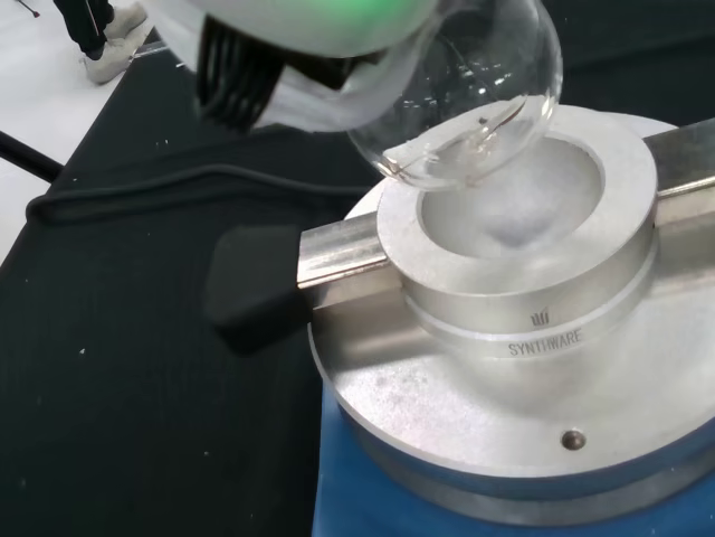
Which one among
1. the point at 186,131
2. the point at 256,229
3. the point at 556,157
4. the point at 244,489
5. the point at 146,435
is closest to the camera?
the point at 556,157

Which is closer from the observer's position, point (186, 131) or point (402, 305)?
point (402, 305)

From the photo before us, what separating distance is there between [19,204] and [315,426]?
197.3 centimetres

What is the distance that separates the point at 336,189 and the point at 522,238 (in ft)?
0.741

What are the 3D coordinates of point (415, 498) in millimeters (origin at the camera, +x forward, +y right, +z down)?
(208, 16, 69)

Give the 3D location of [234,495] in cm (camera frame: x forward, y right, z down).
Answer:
(30.0, -5.5, 9.9)

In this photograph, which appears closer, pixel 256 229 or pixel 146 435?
pixel 256 229

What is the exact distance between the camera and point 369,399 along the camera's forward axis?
0.646ft

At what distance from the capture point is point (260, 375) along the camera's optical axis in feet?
1.121

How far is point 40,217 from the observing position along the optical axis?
20.28 inches

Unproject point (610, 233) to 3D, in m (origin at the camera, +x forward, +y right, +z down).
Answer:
(0.173, 0.063, -0.009)

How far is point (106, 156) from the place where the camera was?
0.549 meters

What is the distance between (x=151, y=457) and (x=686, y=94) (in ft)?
1.125

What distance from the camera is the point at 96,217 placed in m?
0.490

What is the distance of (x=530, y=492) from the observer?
17.4 cm

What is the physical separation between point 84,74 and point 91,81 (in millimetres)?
108

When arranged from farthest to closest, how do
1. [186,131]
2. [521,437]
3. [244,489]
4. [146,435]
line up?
[186,131]
[146,435]
[244,489]
[521,437]

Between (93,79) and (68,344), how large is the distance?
97.99 inches

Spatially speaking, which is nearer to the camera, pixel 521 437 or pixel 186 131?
pixel 521 437

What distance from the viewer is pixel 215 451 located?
319 mm

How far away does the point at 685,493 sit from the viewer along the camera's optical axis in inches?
7.21

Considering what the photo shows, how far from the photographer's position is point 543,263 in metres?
0.174

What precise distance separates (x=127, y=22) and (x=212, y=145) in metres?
2.490
